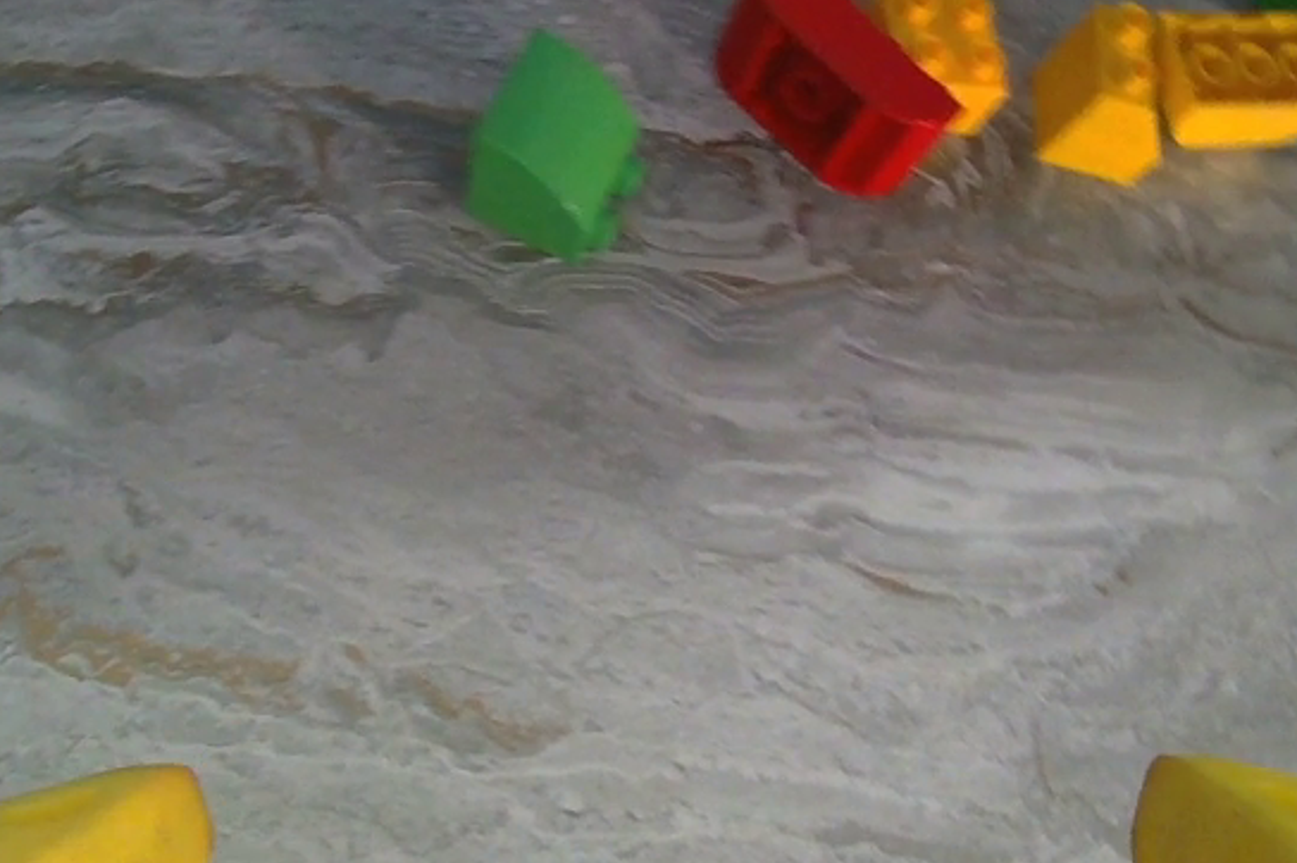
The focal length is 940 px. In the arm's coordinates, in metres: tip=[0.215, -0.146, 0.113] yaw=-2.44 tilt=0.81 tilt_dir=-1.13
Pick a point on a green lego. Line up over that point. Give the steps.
Green lego: at (554, 141)
Going straight down, the gripper lands at: (534, 800)
Gap right in the picture ~ -0.005 m, after correcting for the viewing angle (in raw pixels, the point is right of the landing spot)
Gap up in the picture ~ 0.130 m
Picture right, in the arm's axes = (cos(yaw), sin(yaw)) = (cos(-2.44), sin(-2.44)) = (-0.764, -0.645)
Picture up, in the arm's axes = (-sin(yaw), cos(yaw)) = (0.645, -0.764)
Move = gap right * picture right + gap up * picture up = -0.005 * (-0.764, -0.645) + 0.130 * (0.645, -0.764) = (0.088, -0.096) m
New position = tip + move = (0.215, -0.146) + (0.088, -0.096) = (0.303, -0.242) m
Length of the move = sqrt(0.088**2 + (-0.096)**2) = 0.130 m
Lined up before the move (within 0.02 m)? 0.130 >= 0.02, so no
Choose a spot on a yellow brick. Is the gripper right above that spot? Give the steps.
Yellow brick: at (1095, 82)
Going straight down, the gripper lands at: (534, 800)
Gap right in the picture ~ 0.137 m
Gap up in the picture ~ 0.178 m
Picture right, in the arm's axes = (cos(yaw), sin(yaw)) = (cos(-2.44), sin(-2.44)) = (-0.764, -0.645)
Picture up, in the arm's axes = (-sin(yaw), cos(yaw)) = (0.645, -0.764)
Move = gap right * picture right + gap up * picture up = 0.137 * (-0.764, -0.645) + 0.178 * (0.645, -0.764) = (0.010, -0.224) m
New position = tip + move = (0.215, -0.146) + (0.010, -0.224) = (0.225, -0.370) m
Length of the move = sqrt(0.010**2 + (-0.224)**2) = 0.224 m
Lined up (within 0.02 m)? 0.224 >= 0.02, so no
